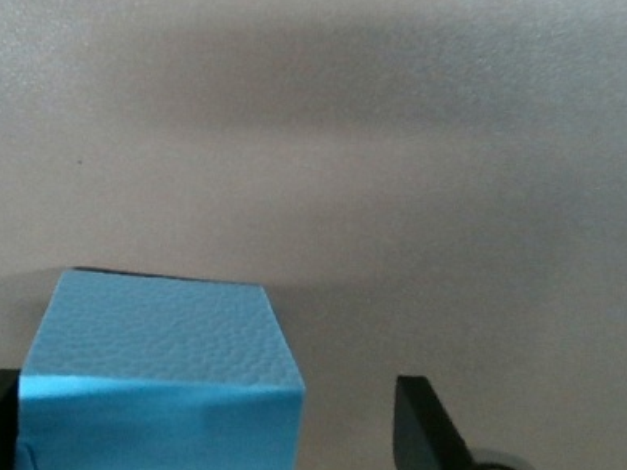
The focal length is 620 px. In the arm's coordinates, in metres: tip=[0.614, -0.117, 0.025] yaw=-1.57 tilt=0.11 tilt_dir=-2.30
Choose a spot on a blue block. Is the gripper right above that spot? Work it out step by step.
Blue block: pixel (159, 411)
Spot straight below the gripper: (212, 412)
Error right in the picture ≈ -0.011 m
Error up in the picture ≈ 0.019 m
Picture right, in the arm's axes = (cos(yaw), sin(yaw)) = (cos(-1.57), sin(-1.57)) = (0.001, -1.000)
Picture up, in the arm's axes = (-sin(yaw), cos(yaw)) = (1.000, 0.001)
Move = error right * picture right + error up * picture up = -0.011 * (0.001, -1.000) + 0.019 * (1.000, 0.001) = (0.019, 0.011) m
New position = tip + move = (0.614, -0.117) + (0.019, 0.011) = (0.633, -0.106) m
Length of the move = sqrt(0.019^2 + 0.011^2) = 0.022 m
Lined up (within 0.02 m)? 0.022 >= 0.02, so no
